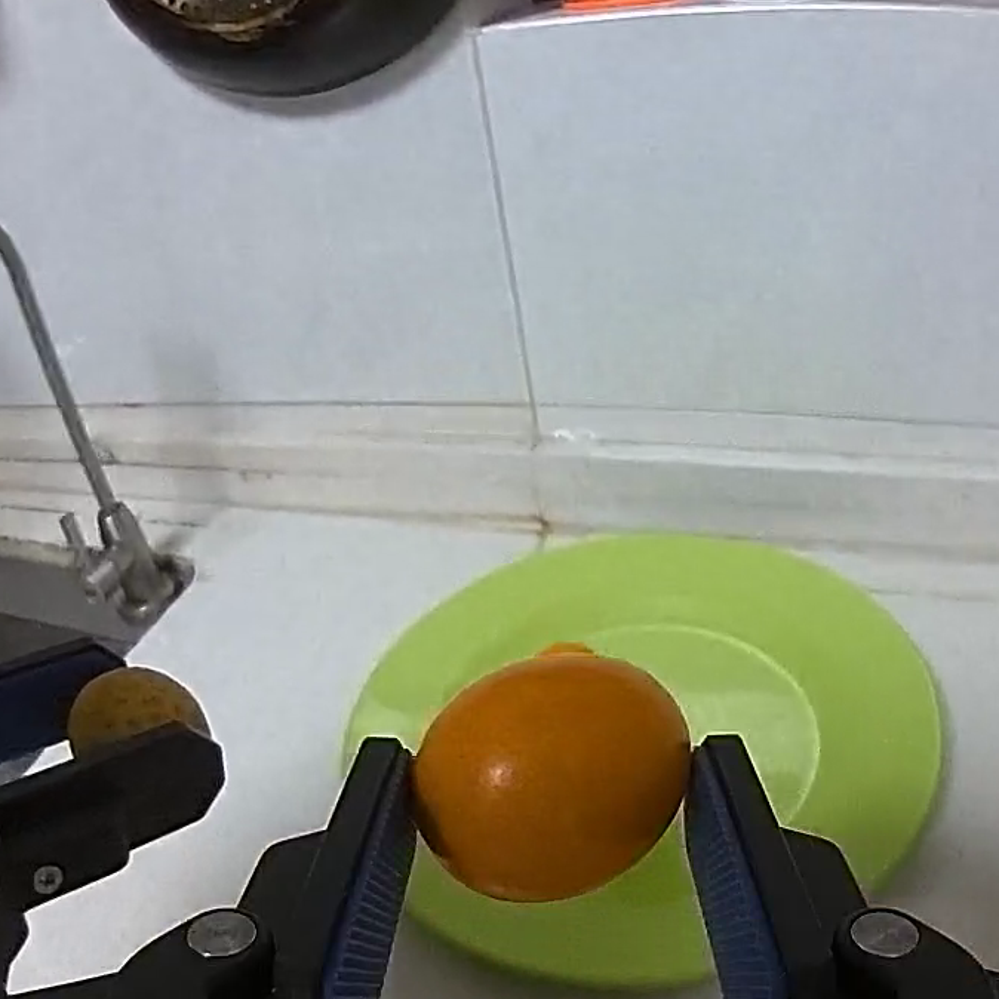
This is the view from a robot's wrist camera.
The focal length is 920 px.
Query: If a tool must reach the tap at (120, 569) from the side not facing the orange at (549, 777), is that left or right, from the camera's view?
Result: Left.
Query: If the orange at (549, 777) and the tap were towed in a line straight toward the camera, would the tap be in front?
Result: No.
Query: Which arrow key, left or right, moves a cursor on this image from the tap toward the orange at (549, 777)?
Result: Right.
